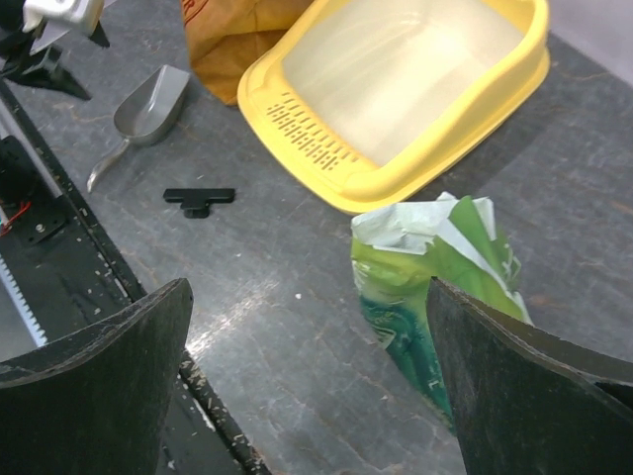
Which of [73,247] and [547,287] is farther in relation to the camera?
[73,247]

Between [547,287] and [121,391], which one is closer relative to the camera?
[121,391]

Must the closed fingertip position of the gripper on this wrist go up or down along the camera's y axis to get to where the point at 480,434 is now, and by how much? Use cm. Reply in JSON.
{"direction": "down", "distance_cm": 3.0}

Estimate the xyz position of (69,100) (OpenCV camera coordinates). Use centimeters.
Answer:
(-40.4, -22.4, 68.9)

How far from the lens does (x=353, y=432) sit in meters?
0.482

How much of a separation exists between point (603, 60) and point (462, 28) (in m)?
0.210

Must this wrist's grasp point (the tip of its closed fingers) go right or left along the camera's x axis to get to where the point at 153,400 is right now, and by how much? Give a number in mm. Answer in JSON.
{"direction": "left", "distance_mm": 40}

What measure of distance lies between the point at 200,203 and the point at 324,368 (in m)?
0.277

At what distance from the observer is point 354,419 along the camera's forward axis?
0.486 m

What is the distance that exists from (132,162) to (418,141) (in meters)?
0.423

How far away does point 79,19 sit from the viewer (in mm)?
377

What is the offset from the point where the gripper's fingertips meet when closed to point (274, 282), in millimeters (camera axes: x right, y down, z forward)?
(-51, 40, 402)

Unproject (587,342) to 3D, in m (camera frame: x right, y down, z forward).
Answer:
(0.315, 0.122, 0.492)

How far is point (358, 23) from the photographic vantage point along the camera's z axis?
646 mm

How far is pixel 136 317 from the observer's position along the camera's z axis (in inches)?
4.18

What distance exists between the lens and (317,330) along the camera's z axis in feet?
1.723

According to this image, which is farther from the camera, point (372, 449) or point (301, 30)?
point (301, 30)

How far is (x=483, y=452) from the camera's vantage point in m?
0.102

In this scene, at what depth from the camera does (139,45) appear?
0.717 m

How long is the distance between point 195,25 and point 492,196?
45.2cm

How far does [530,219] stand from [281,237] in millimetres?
325

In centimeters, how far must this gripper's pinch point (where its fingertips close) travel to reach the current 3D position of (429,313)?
4.3

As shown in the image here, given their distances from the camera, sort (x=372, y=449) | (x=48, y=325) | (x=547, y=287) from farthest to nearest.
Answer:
(x=48, y=325), (x=547, y=287), (x=372, y=449)

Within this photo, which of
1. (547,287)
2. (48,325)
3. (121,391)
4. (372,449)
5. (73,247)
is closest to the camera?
(121,391)

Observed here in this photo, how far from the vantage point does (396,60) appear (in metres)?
0.651

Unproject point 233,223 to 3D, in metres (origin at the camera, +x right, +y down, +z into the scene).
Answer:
(-0.114, -0.020, 0.586)

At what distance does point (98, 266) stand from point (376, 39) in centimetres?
53.4
